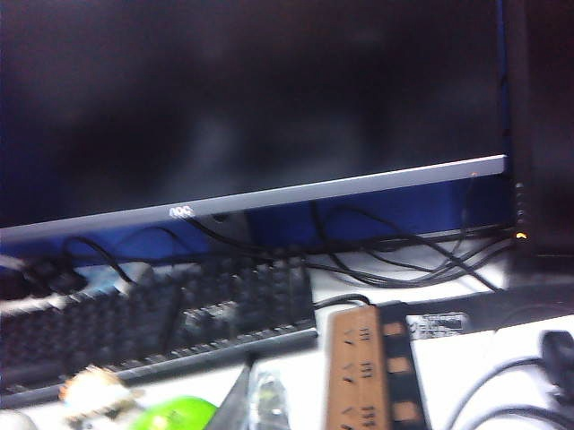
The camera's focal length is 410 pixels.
[request] Given the wrist camera frame, should the end effector be moved up or down to point directly at the brown power strip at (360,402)?
[reply] Down.
[request] What's the along-axis gap between the gripper tips and the brown power strip? Report lengths in m.
[reply] 0.108 metres.
[request] side-to-side offset of the brown power strip from fingertips
Report lengths in m.
[reply] Right: 0.053 metres.
